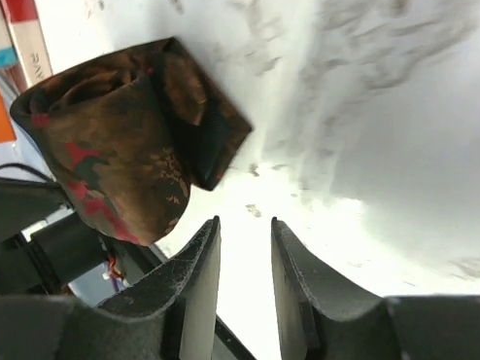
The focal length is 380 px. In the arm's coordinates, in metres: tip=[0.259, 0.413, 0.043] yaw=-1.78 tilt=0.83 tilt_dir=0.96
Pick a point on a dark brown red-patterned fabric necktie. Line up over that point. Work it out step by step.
Dark brown red-patterned fabric necktie: pixel (131, 126)
Spot straight below the gripper: (293, 196)
Gap right in the image: about -0.048 m
Gap up in the image: about 0.034 m
Image right, in the arm's axes = (cos(yaw), sin(yaw)) = (cos(-1.78), sin(-1.78)) = (-0.208, -0.978)
Image up, in the arm's axes = (-sin(yaw), cos(yaw)) = (0.978, -0.208)
Move = gap right * image right + gap up * image up = -0.048 * (-0.208, -0.978) + 0.034 * (0.978, -0.208) = (0.043, 0.040) m
Target = tip + move = (0.259, 0.413) + (0.043, 0.040) = (0.302, 0.453) m
Length of the move = sqrt(0.043^2 + 0.040^2) = 0.059 m
Lined up to begin with (within 0.02 m)? 0.059 >= 0.02, so no
